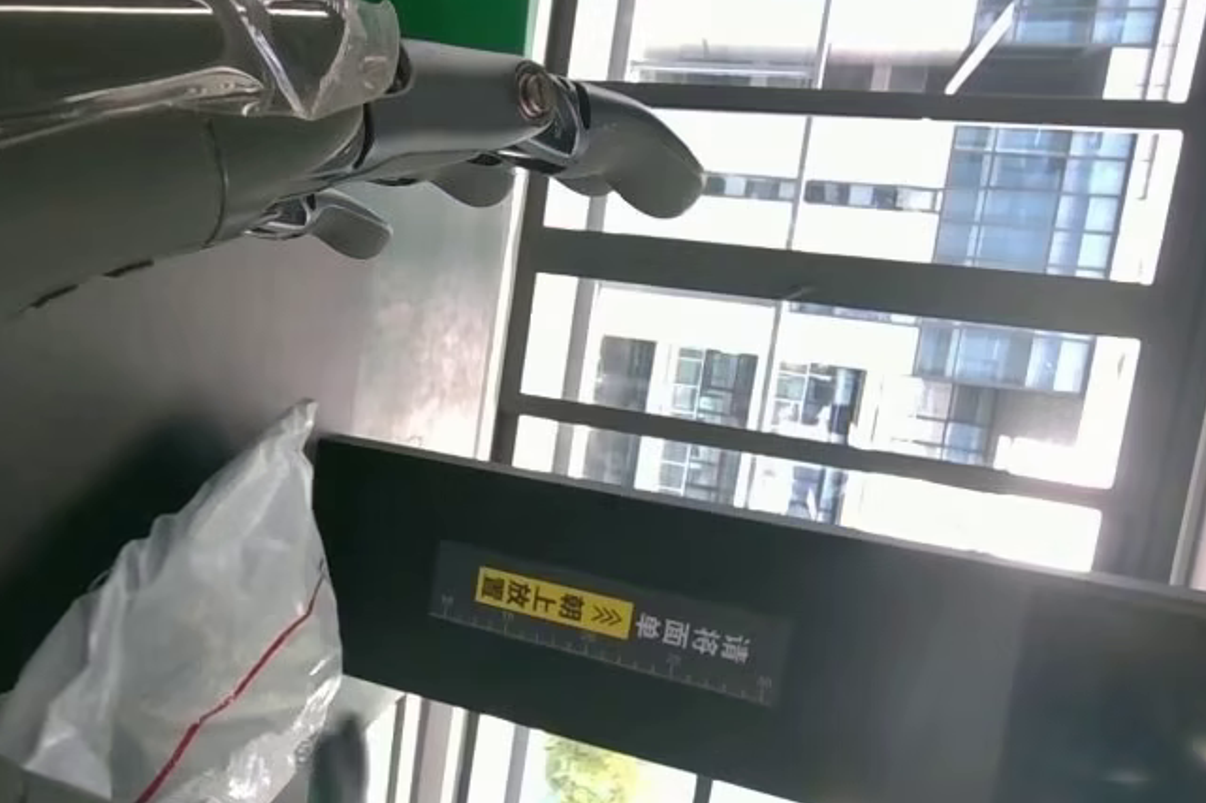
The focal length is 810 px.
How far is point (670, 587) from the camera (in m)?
0.396
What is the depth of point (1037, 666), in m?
0.348
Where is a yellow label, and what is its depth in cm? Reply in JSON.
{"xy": [571, 606], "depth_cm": 41.1}
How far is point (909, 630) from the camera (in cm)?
36.5
